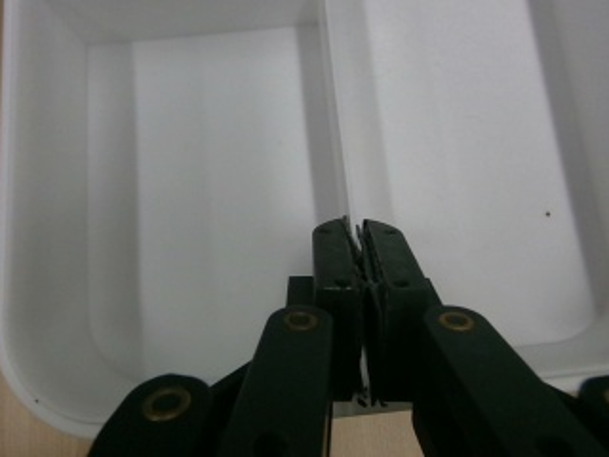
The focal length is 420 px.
> how much further is the spot at <396, 59> than the spot at <497, 370> from the cam
Approximately 14 cm.
> Tell me how far into the scene the spot at <48, 254> sits, measured from the camera.
It's roughly 17 cm from the lens.
> The spot at <19, 303> and the spot at <510, 307>: which one is nearer to the camera?
That's the spot at <19, 303>.
> Length of the straight line joining the spot at <396, 59> and the spot at <503, 296>?
Straight line: 12 cm.
> Find the depth of the spot at <467, 370>.
About 6 cm from the camera.
> From the camera, how far is the spot at <503, 296>?
Roughly 18 cm.
> Using depth, how far is the spot at <510, 307> from the spot at <48, 254>?
19 cm
